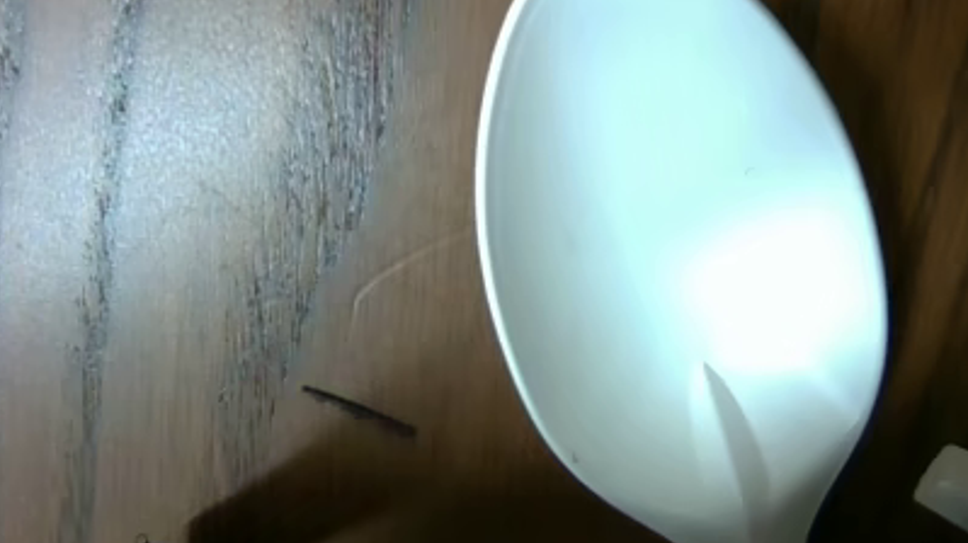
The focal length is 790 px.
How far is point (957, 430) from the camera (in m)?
0.092
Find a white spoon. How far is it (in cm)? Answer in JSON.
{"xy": [680, 231], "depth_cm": 8.3}
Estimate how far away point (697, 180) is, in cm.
8.2
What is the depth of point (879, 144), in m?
0.084
